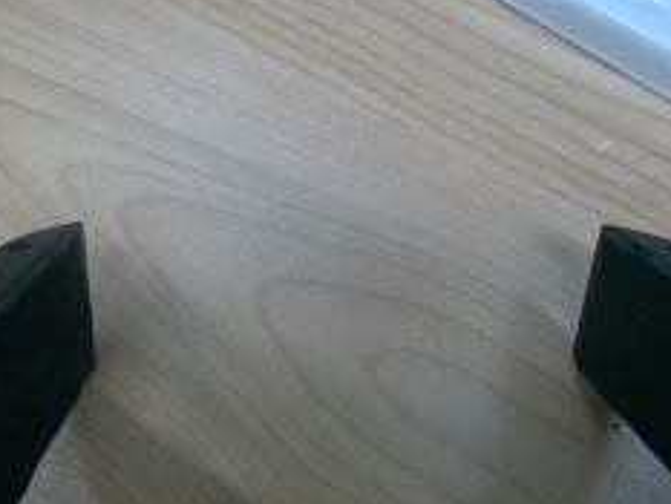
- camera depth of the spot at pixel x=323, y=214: 114 mm
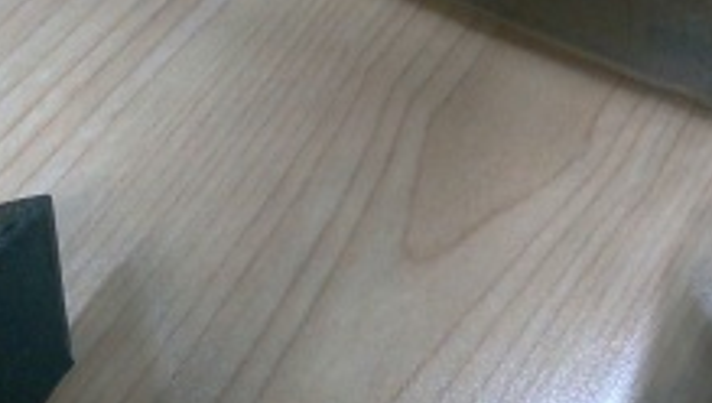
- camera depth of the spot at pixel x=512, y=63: 119 mm
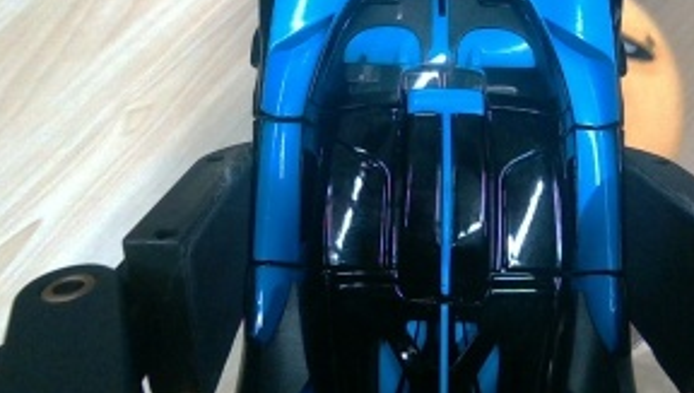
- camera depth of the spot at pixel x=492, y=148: 75 mm
